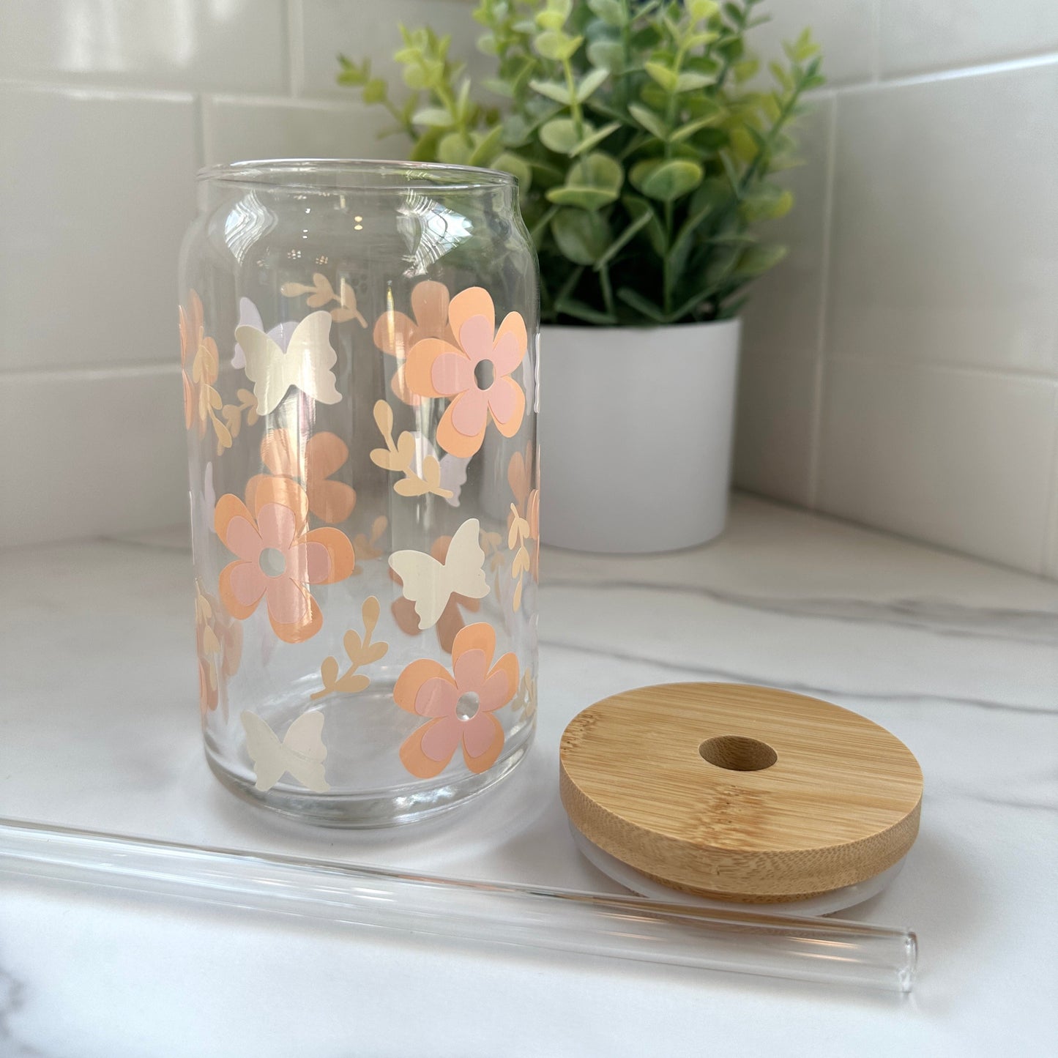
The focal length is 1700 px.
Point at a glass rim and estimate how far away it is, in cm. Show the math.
Location: (354, 168)
Endpoints: (199, 170), (513, 180)
Size in the image = √((513 − 199)² + (180 − 170)²) = 314 px
Actual size ≈ 6.3 cm
Depth = focal length × actual size ÷ size in the image = 1700 × 6.3 ÷ 314 = 34.1 cm
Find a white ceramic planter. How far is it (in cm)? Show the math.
Location: (637, 434)
Endpoints: (610, 550), (660, 328)
Size in the image = √((660 − 610)² + (550 − 328)²) = 228 px
Actual size ≈ 6.8 cm
Depth = focal length × actual size ÷ size in the image = 1700 × 6.8 ÷ 228 = 50.7 cm
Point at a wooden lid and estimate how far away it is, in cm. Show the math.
Location: (739, 788)
Endpoints: (562, 766), (917, 813)
Size in the image = √((917 − 562)² + (813 − 766)²) = 358 px
Actual size ≈ 7.0 cm
Depth = focal length × actual size ÷ size in the image = 1700 × 7.0 ÷ 358 = 33.2 cm
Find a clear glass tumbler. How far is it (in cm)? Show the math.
Location: (360, 484)
Endpoints: (349, 161), (370, 822)
Size in the image = √((370 − 349)² + (822 − 161)²) = 661 px
Actual size ≈ 13.4 cm
Depth = focal length × actual size ÷ size in the image = 1700 × 13.4 ÷ 661 = 34.5 cm
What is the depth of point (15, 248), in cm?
49.8
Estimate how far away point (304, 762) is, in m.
0.337
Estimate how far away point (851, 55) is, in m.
0.521
